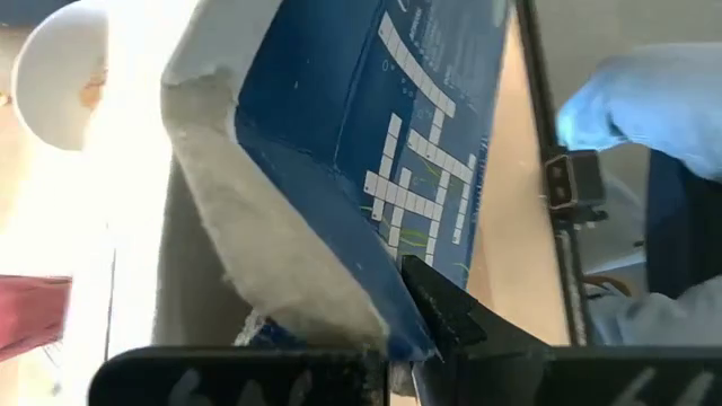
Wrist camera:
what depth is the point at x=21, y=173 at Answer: 396 mm
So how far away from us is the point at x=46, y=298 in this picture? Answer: 319 mm
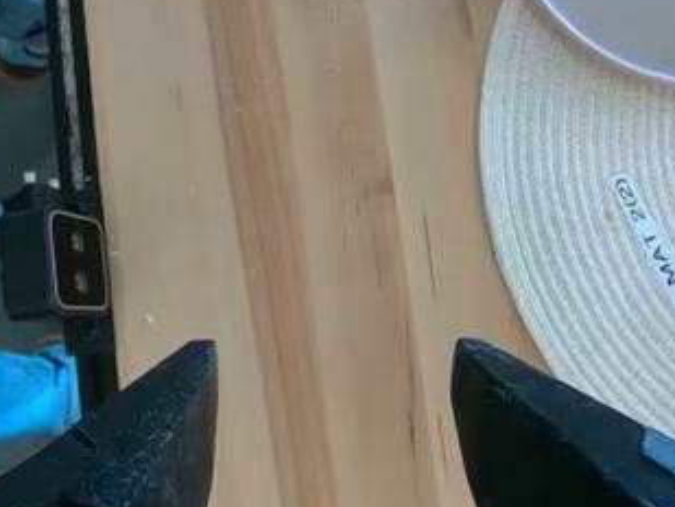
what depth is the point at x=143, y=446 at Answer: 70 mm
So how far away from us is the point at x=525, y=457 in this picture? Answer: 84 mm
